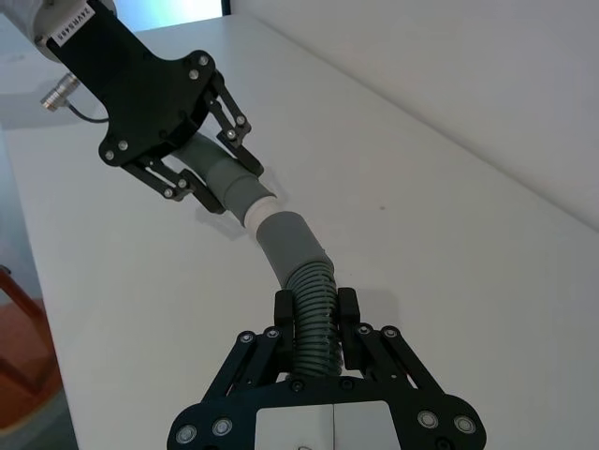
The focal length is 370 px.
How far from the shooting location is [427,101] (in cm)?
50.8

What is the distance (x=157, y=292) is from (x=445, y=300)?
274 mm

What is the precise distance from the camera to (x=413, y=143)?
466 mm

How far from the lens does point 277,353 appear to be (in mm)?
145

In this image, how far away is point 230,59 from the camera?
59.9 centimetres

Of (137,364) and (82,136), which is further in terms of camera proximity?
(82,136)

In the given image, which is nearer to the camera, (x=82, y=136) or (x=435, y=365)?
(x=435, y=365)

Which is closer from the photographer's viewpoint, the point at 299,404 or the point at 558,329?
the point at 299,404

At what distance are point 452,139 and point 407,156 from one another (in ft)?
0.32

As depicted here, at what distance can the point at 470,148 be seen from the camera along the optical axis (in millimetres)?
489

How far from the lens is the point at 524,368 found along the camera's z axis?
309mm

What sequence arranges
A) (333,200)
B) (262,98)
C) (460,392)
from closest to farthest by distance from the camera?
1. (460,392)
2. (333,200)
3. (262,98)

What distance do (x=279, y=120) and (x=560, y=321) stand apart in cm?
39.1

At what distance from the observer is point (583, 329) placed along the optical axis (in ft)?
1.07

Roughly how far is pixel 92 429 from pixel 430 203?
37.9cm

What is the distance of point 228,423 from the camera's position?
0.332ft

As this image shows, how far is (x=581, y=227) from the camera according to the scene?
15.25 inches

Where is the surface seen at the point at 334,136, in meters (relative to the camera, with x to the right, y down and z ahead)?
(0.043, -0.116, 0.480)

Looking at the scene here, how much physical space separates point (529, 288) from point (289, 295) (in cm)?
29.2

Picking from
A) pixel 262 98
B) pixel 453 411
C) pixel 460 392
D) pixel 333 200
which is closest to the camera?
pixel 453 411

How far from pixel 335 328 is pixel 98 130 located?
0.48 meters

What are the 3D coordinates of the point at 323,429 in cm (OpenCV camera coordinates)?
(0.6, 5.4, 9.7)

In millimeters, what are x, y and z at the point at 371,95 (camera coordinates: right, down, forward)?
(100, -187, 529)
